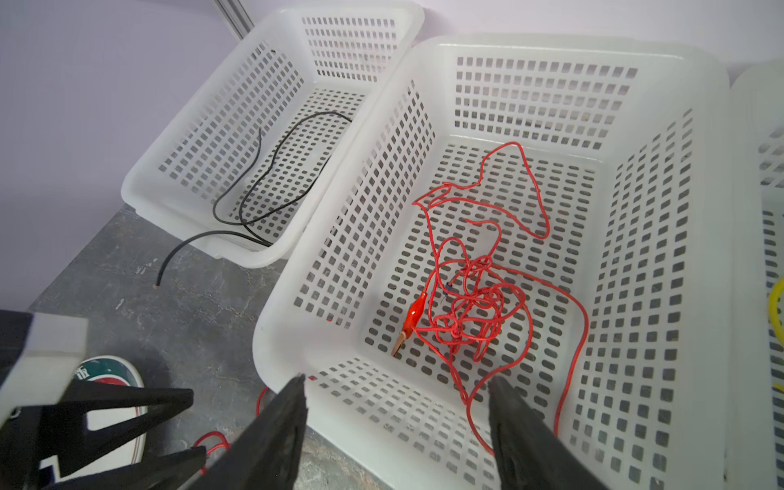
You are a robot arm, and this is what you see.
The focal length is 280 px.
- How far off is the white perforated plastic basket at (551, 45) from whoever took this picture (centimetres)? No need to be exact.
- 26 cm
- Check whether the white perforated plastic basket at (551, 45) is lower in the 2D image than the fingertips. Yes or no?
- No
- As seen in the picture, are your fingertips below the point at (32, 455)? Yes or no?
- No
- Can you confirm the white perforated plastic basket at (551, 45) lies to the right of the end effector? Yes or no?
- Yes
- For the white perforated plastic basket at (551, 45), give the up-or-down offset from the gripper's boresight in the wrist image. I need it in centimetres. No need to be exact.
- Up by 12 cm
